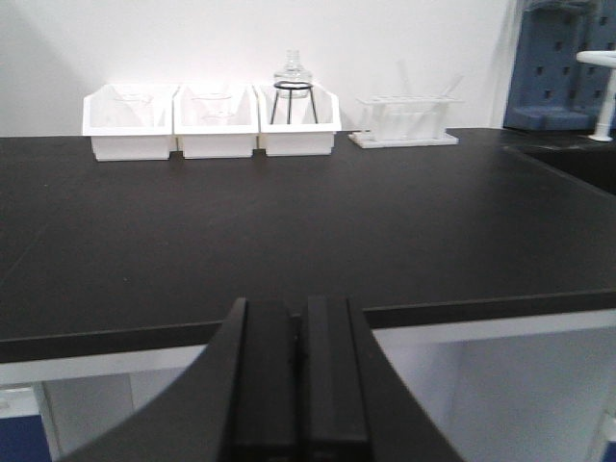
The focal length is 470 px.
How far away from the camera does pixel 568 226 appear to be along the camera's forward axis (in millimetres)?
628

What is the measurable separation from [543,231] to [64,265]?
572 millimetres

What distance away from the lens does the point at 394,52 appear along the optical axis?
1086 millimetres

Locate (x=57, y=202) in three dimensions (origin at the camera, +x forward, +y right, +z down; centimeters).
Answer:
(68.0, -34.3, -1.1)

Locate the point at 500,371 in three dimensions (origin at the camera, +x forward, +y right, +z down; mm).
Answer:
(839, 353, 281)

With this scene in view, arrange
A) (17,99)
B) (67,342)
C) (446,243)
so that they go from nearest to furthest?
(67,342)
(446,243)
(17,99)

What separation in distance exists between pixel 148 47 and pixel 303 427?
104.5 cm

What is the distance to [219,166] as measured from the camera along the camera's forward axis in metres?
0.86

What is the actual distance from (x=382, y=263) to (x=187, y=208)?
0.29 meters

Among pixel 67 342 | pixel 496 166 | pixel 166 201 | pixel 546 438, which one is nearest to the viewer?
pixel 67 342

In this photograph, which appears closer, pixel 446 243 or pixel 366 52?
pixel 446 243

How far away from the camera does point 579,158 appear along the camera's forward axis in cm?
102.7

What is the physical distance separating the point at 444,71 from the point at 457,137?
0.541 ft

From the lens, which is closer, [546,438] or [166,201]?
[166,201]

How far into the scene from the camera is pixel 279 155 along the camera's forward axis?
92.2 cm

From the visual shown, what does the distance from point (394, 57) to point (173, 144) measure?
0.54 metres

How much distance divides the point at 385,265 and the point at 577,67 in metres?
0.93

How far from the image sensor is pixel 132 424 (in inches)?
2.71

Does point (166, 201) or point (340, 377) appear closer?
point (340, 377)

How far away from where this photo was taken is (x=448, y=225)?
0.63 meters

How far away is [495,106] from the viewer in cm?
117.7

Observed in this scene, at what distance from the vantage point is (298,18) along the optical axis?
1023 millimetres

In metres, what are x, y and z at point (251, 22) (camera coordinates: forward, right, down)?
(1.011, -0.099, -0.398)
